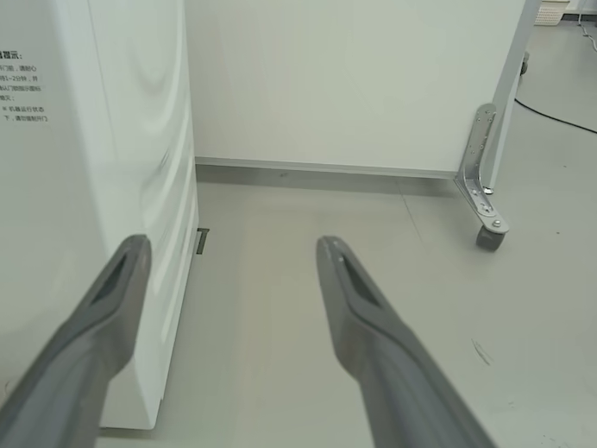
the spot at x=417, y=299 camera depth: 75 centimetres
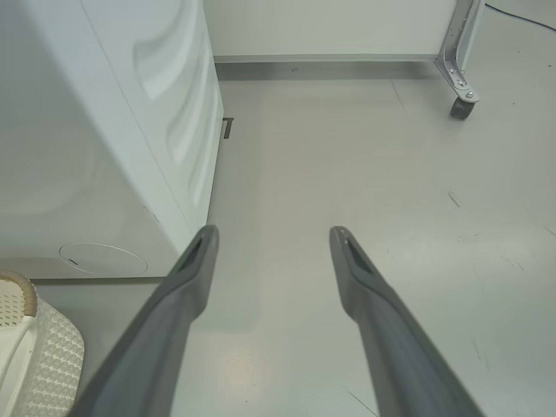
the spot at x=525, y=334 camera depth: 38 centimetres
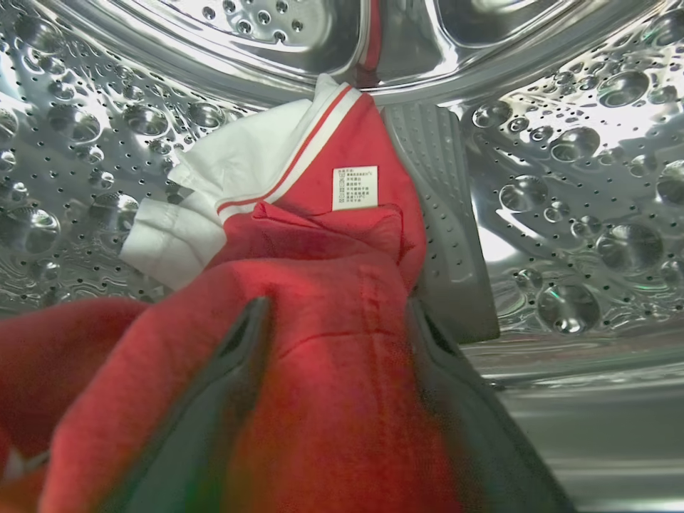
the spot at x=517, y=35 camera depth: 22 centimetres
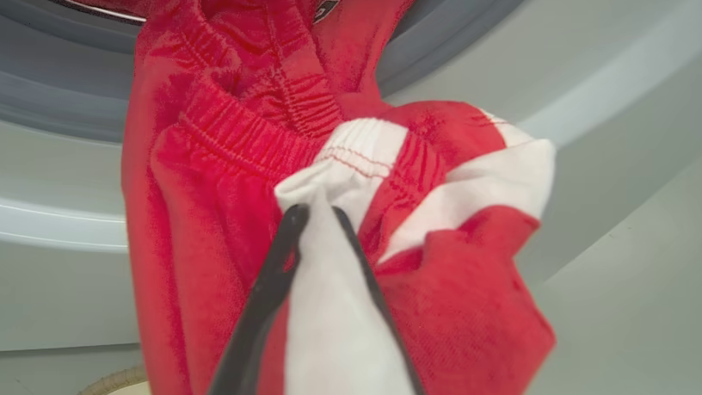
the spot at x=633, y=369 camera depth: 49 centimetres
